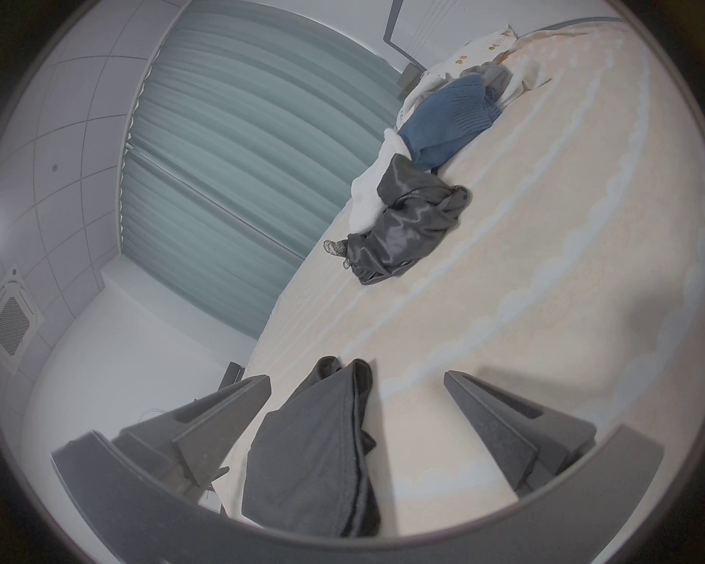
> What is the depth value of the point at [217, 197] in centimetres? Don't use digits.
one hundred forty centimetres
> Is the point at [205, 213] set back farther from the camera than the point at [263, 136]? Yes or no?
yes
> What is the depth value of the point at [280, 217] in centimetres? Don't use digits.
one hundred fifty-five centimetres
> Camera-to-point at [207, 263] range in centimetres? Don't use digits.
one hundred eighty centimetres
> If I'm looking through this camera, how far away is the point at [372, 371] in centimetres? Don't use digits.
eighteen centimetres
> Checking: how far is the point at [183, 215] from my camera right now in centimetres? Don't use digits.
one hundred forty-seven centimetres
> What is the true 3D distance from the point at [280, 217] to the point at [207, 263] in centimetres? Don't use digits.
one hundred eight centimetres
